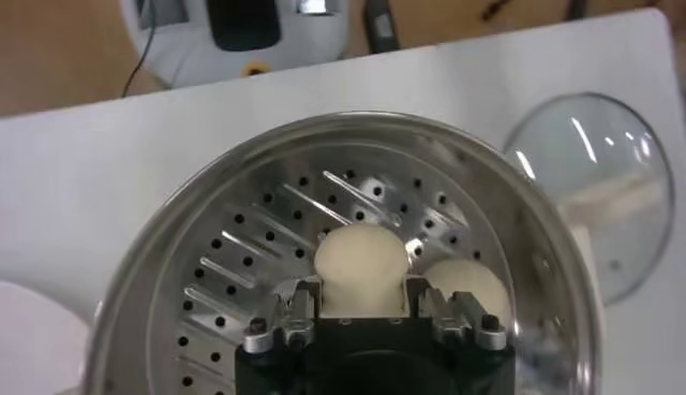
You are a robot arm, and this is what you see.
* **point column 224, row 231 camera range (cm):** 24
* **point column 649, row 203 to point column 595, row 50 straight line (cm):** 22
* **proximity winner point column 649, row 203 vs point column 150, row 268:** point column 150, row 268
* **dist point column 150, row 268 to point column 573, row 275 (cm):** 25
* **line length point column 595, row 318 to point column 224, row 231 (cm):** 24
